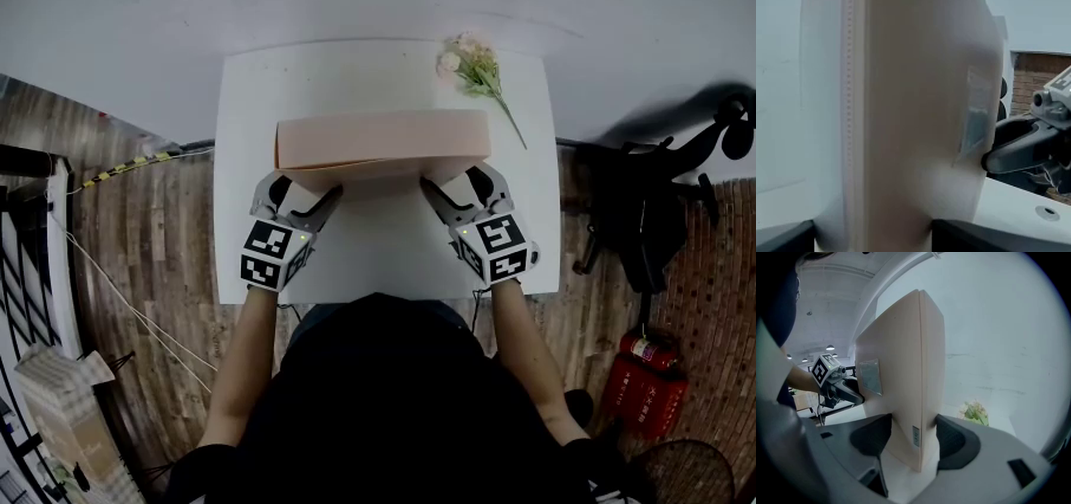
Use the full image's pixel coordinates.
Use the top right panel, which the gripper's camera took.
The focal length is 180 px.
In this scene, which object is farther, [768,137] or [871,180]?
[768,137]

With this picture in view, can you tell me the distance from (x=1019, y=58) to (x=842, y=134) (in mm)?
1847

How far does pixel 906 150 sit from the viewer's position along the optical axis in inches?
2.74

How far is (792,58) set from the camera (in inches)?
12.99

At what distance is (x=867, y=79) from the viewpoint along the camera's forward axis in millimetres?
51

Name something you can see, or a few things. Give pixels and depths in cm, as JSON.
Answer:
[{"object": "box", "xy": [899, 74], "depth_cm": 6.2}]

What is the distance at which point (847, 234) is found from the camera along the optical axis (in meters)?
0.056

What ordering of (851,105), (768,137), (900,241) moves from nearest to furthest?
(851,105)
(900,241)
(768,137)

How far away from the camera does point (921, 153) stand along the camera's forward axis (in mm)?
79

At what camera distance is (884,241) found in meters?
0.065

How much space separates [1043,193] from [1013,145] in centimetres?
93.6

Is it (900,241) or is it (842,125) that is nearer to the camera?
(842,125)

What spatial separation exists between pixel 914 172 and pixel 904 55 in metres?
0.048

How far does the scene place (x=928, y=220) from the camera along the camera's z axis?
9.4 cm

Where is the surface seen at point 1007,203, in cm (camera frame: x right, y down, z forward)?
(24.1, 18.9, 41.4)

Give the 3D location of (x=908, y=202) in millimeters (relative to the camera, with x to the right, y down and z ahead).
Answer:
(-1, 34, 75)

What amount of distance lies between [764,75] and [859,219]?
1.298 ft

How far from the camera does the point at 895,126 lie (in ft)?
0.208
